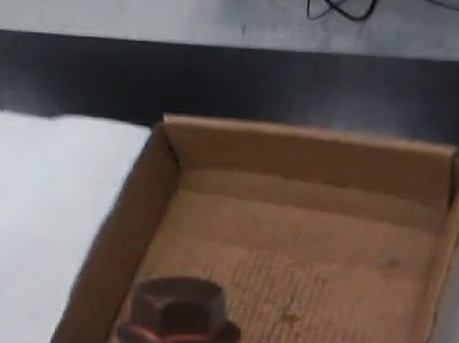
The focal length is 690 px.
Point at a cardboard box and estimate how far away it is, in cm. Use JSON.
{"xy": [328, 232], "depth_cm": 35.2}
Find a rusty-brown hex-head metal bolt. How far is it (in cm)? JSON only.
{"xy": [178, 314], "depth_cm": 10.4}
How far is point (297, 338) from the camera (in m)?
0.331
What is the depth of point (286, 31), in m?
1.376
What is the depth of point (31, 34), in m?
0.510
